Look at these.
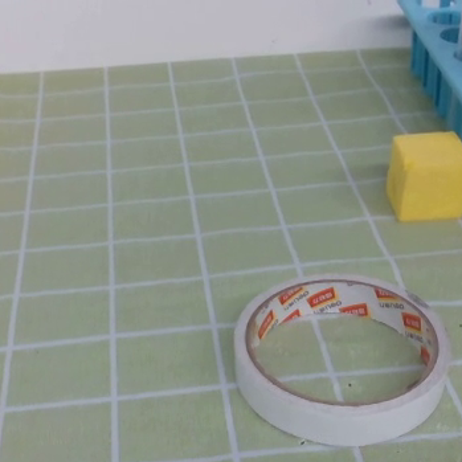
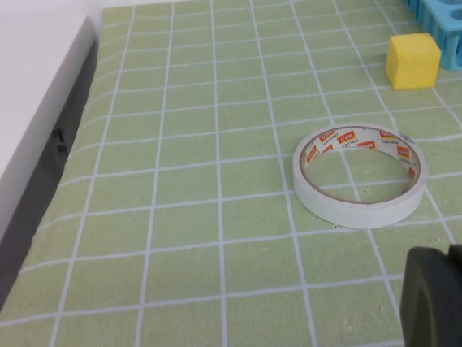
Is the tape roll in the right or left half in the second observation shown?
right
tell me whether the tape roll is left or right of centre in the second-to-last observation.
right
